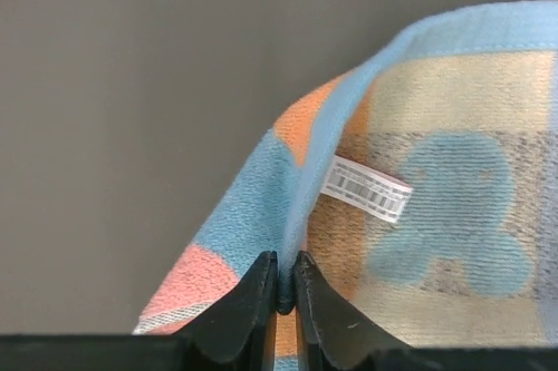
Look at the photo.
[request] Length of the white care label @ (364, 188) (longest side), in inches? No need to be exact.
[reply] 1
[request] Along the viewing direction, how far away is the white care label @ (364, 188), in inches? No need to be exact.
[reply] 6
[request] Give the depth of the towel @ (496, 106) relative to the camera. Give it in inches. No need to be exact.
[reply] 6
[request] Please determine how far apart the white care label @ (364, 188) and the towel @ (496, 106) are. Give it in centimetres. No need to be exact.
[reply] 5
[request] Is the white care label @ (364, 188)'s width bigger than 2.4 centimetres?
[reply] No
